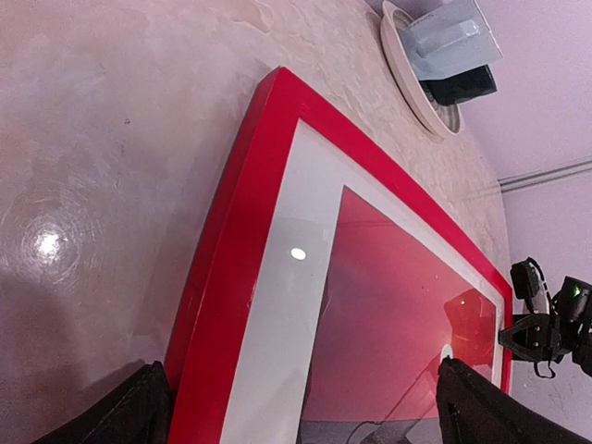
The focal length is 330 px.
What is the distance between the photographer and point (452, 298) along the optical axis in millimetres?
294

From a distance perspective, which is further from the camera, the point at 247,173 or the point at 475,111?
the point at 475,111

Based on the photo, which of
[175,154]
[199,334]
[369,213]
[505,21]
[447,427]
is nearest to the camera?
[447,427]

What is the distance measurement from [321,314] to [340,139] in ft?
0.354

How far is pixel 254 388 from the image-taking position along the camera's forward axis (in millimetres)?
128

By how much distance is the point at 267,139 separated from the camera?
6.07 inches

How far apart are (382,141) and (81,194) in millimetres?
237

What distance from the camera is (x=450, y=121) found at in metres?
0.407

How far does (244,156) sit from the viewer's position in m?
0.143

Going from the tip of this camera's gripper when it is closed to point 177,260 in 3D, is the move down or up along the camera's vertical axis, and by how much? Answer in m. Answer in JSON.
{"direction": "up", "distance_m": 0.036}

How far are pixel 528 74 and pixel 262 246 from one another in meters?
0.571

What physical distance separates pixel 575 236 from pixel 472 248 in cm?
55.6

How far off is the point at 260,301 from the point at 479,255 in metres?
0.338

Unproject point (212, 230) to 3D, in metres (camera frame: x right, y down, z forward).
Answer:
(-0.035, 0.003, 0.130)

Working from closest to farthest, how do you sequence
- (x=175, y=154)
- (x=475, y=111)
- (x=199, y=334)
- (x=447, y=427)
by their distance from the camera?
(x=447, y=427) < (x=199, y=334) < (x=175, y=154) < (x=475, y=111)

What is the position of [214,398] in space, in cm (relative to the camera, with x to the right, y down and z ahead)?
(-3.1, 6.5, 10.7)

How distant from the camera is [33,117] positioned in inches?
3.50

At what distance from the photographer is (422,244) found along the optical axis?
0.260 meters

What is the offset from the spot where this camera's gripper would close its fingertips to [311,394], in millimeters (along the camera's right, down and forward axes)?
(6, 36, 56)

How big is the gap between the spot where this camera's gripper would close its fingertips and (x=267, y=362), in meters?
0.045

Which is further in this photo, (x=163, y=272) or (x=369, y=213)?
(x=369, y=213)

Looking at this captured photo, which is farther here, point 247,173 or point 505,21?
point 505,21

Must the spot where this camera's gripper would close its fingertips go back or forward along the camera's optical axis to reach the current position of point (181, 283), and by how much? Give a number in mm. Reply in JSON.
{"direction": "forward", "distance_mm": 29}

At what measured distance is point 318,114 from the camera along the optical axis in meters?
0.188

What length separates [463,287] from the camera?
1.046ft

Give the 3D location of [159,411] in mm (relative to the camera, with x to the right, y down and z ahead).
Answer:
(-44, 60, 86)

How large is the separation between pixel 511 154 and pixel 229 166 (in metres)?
0.748
